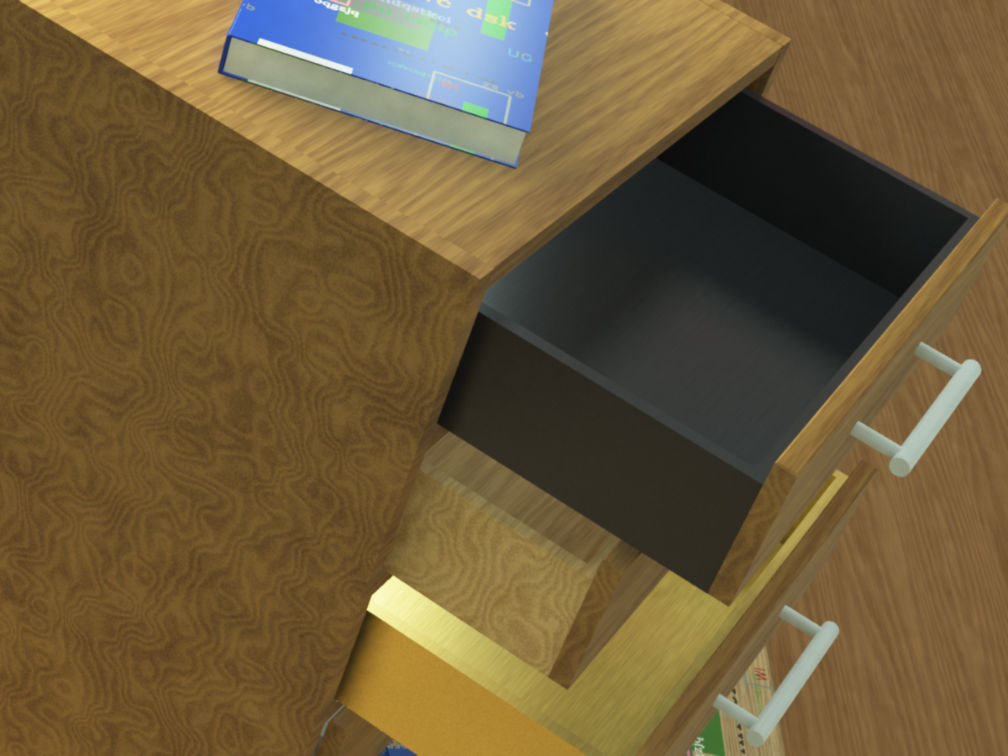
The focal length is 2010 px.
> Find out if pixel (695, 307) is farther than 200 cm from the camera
No
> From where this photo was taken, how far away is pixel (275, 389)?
Pixel (275, 389) is at a depth of 100.7 cm.
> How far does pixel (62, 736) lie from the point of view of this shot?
The range from the camera to pixel (62, 736) is 121.4 cm.
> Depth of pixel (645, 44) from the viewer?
Relative to the camera, pixel (645, 44) sits at a depth of 115.0 cm.
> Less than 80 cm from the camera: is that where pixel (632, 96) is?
No
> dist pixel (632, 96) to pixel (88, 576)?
Measured in 3D, the distance from pixel (632, 96) to pixel (88, 576) is 40.7 cm.
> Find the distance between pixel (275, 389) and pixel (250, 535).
Going straight from pixel (275, 389) to pixel (250, 535) covers 9.6 cm.
